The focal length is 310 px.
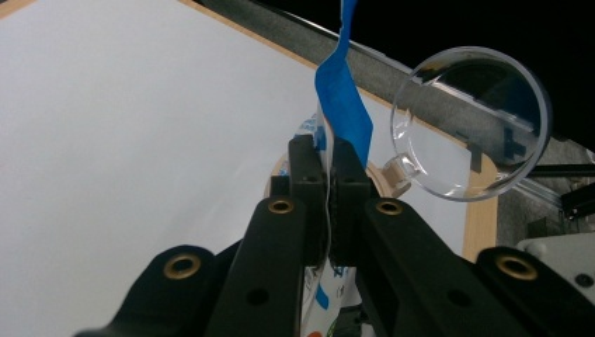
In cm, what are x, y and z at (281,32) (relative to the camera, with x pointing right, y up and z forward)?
(-7.4, 62.8, 140.4)

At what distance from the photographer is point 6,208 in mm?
218

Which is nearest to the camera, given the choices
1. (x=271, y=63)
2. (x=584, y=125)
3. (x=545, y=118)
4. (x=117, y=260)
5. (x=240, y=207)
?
(x=545, y=118)

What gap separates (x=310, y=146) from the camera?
4.59 inches

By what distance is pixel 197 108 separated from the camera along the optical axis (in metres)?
0.300

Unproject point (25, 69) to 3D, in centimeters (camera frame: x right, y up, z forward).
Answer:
(-24.5, 9.0, 27.4)

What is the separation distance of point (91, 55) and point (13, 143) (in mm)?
112

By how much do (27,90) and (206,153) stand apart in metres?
0.163

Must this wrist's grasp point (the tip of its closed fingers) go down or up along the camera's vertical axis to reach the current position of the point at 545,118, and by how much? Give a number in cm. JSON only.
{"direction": "up", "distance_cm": 2.3}

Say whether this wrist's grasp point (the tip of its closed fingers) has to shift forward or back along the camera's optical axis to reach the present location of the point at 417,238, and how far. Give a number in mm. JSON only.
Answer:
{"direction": "back", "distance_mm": 44}

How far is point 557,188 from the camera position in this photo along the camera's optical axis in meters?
1.304

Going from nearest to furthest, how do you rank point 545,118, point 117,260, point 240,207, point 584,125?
point 545,118, point 117,260, point 240,207, point 584,125

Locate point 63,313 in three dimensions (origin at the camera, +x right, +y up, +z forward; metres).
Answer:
(-0.153, -0.095, 0.198)

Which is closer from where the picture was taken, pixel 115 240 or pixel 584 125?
pixel 115 240

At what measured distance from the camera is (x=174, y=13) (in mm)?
356

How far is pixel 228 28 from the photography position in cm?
36.6

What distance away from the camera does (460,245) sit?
0.998ft

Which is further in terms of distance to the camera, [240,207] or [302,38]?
[302,38]

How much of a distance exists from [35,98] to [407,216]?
0.325 metres

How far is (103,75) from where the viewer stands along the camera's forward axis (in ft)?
0.956

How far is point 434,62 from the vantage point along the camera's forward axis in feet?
0.530

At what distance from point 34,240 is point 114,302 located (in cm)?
7.3

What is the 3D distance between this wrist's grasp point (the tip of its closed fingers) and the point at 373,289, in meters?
0.048

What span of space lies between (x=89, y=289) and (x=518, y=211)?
1454mm

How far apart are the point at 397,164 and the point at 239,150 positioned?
15.3cm

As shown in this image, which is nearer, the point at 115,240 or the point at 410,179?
the point at 410,179

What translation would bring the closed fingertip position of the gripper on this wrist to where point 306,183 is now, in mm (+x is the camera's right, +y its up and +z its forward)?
(-7, -2, -24)
